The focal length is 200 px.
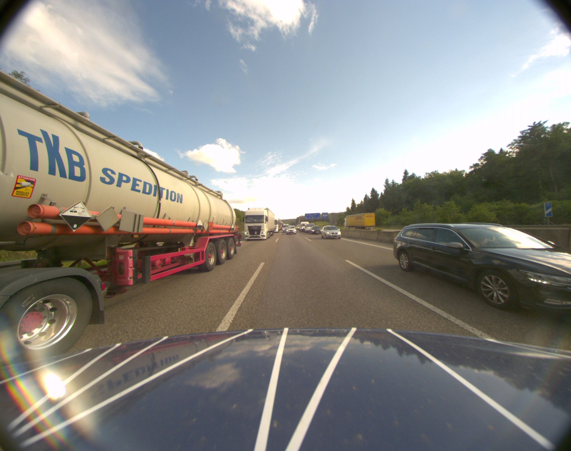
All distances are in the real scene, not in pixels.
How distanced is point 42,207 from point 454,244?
8883mm

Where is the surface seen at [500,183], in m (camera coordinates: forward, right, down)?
(63.89, 68.11, -14.03)

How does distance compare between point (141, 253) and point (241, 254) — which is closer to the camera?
point (141, 253)

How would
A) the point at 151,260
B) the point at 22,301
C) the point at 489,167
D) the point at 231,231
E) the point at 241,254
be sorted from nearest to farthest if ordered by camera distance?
the point at 22,301, the point at 151,260, the point at 231,231, the point at 241,254, the point at 489,167

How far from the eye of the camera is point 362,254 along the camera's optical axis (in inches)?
428

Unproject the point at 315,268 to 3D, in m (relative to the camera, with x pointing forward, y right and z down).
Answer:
(7.71, 1.10, 1.56)

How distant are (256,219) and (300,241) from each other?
733 cm

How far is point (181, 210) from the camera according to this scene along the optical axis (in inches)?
224

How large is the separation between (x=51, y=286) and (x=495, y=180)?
9666 cm

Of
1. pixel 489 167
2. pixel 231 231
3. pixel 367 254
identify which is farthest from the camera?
pixel 489 167

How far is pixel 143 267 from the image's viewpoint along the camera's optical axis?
3.81 metres

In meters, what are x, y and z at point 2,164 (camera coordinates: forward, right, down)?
(2.16, -3.05, -0.68)

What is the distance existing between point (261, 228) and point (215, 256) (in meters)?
15.1

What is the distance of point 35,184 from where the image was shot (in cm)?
243

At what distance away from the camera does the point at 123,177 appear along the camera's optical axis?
12.5 feet

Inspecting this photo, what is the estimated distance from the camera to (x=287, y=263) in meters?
8.77

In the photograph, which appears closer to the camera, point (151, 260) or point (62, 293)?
point (62, 293)

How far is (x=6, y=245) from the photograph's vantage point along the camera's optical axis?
88.2 inches

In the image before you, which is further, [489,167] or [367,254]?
[489,167]

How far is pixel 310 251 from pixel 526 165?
70112mm

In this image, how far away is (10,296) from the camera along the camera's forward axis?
6.89ft

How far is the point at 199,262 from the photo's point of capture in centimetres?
633

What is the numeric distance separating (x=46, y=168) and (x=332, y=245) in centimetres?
1532
